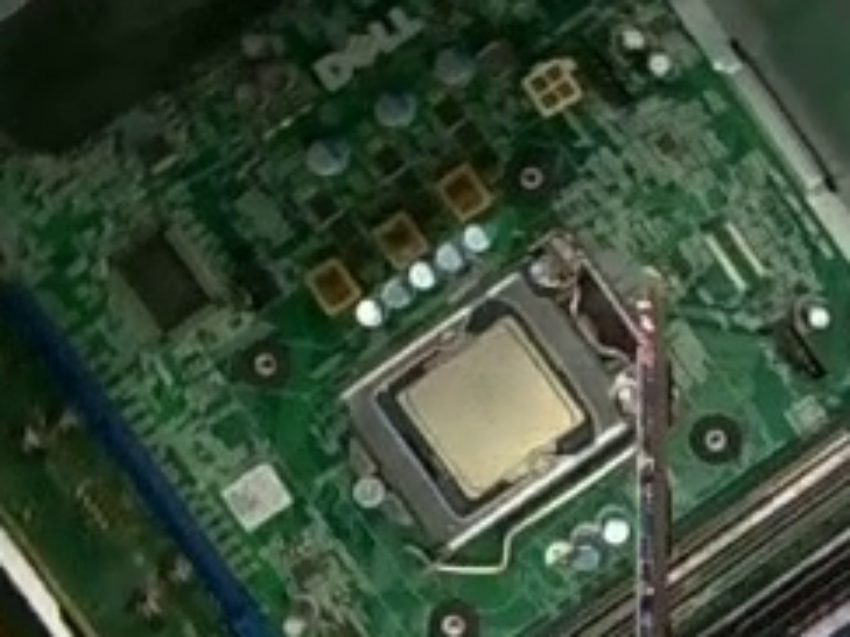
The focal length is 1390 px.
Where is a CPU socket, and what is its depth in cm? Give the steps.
Position in the image: (494, 414)
Edges: (392, 488), (598, 343)
Apparent size = √((598 - 392)² + (488 - 343)²) = 252 px
True size ≈ 5.8 cm
Depth = focal length × true size / apparent size = 1390 × 5.8 / 252 = 32.0 cm
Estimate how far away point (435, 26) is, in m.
0.322
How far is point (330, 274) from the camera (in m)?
0.315
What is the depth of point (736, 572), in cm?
32.2
